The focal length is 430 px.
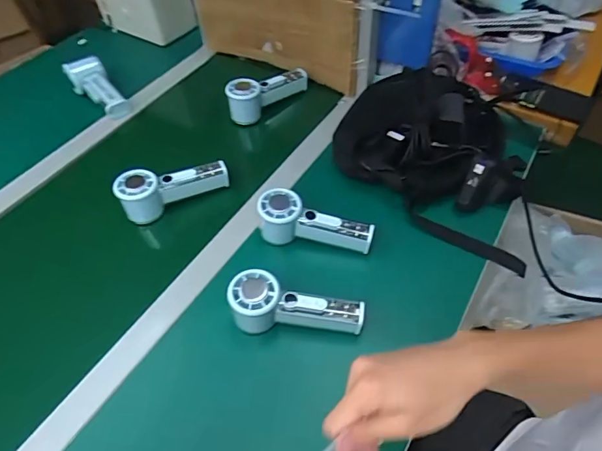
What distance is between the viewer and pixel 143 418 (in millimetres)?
479

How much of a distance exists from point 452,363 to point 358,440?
9.4cm

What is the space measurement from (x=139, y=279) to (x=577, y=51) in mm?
878

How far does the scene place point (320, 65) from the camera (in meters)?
0.771

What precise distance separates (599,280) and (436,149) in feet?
1.818

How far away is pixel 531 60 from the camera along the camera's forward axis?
29.88 inches

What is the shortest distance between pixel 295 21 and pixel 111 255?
500 mm

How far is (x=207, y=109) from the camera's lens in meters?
0.847

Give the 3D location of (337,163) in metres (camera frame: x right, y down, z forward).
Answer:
(0.054, -0.092, 0.630)

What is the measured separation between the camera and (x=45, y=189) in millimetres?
662

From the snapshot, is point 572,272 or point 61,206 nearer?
point 61,206

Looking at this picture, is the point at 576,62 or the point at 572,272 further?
the point at 572,272

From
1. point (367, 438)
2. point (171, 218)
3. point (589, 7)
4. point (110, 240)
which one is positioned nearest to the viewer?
point (367, 438)

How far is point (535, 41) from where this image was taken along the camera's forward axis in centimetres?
75.0

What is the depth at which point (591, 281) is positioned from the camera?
0.884m

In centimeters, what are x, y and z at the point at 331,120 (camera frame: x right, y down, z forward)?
(5.3, -18.2, 74.0)

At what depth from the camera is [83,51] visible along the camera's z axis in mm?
955

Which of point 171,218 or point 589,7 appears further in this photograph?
point 589,7

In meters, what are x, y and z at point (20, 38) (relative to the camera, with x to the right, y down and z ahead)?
(-1.226, -0.822, 1.931)

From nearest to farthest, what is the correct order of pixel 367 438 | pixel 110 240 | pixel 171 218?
pixel 367 438 < pixel 171 218 < pixel 110 240

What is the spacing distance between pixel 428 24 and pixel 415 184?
0.289 metres

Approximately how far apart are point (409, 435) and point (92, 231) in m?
0.590

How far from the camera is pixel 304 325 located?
501mm
